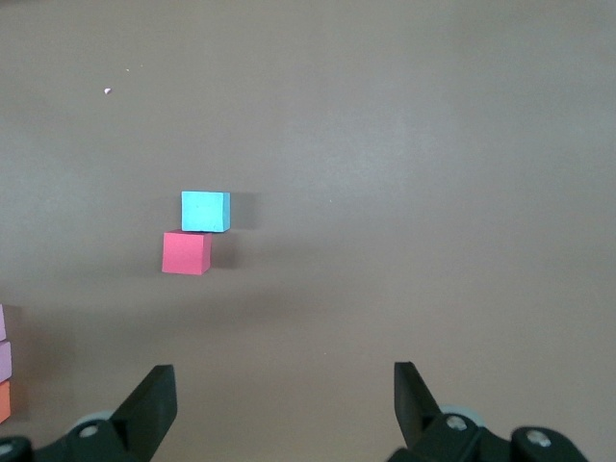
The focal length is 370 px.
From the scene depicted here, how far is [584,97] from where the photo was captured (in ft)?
1.952

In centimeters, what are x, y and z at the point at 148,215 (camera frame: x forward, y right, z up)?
(60.3, -26.3, 2.8)

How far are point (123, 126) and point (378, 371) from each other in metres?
0.582

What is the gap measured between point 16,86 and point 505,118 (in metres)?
0.778

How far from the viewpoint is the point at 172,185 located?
59.9 centimetres

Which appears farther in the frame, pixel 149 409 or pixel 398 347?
pixel 398 347

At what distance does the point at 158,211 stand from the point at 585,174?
703mm

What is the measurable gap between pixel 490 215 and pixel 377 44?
32.9 centimetres

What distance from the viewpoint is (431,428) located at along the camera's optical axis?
4.08 inches

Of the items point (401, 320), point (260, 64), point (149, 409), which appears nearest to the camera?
point (149, 409)

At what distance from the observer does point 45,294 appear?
2.010 ft

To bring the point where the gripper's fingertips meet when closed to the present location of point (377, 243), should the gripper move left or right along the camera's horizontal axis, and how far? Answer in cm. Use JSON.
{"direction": "right", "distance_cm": 12.2}

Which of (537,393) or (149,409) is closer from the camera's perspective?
(149,409)

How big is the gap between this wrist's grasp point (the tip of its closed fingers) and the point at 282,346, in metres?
0.485

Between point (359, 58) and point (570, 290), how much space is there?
0.523 m

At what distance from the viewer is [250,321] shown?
62.3cm

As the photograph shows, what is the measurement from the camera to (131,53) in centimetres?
57.8

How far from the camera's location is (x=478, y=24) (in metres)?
0.582

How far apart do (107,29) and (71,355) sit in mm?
534

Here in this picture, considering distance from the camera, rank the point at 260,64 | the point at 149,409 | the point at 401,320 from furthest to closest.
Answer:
1. the point at 401,320
2. the point at 260,64
3. the point at 149,409

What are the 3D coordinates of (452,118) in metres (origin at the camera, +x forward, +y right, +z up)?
(0.596, 0.229, 0.183)

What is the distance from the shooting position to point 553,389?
0.643 meters

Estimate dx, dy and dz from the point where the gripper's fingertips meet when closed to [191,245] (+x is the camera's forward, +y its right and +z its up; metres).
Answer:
(0.387, -0.166, 0.040)

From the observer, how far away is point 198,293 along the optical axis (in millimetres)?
617

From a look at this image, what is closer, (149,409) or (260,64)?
(149,409)

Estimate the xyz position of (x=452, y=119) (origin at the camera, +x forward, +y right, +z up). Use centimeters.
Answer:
(59.6, 22.9, 18.1)

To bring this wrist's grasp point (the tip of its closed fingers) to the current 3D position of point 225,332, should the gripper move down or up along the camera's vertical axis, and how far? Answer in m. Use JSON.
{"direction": "down", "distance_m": 0.108}
